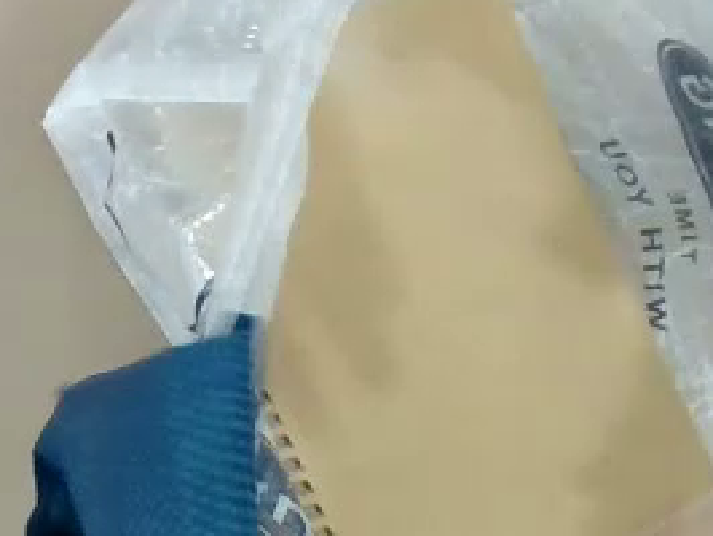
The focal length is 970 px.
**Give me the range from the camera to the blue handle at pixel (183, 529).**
0.120 m

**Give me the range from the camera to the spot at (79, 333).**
0.355 m

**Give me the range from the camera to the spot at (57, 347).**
0.351 m

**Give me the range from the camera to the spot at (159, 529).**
0.121 m

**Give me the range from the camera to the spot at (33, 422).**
0.347 m

